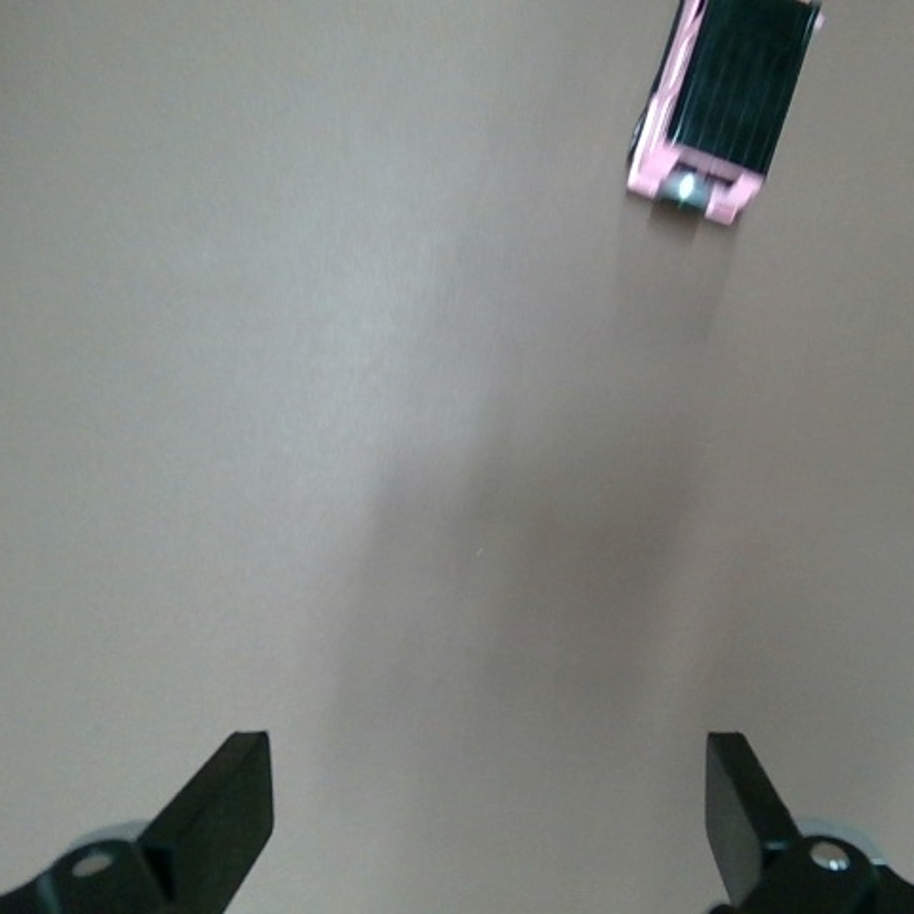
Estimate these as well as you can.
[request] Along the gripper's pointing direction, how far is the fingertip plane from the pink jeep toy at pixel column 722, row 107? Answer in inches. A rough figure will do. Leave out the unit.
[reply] 4
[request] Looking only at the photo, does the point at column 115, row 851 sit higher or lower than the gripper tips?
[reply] lower
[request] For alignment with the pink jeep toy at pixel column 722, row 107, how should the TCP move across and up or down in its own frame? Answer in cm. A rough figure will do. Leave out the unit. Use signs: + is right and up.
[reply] (7, 17)
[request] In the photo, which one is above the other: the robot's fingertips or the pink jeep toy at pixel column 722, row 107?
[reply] the pink jeep toy at pixel column 722, row 107
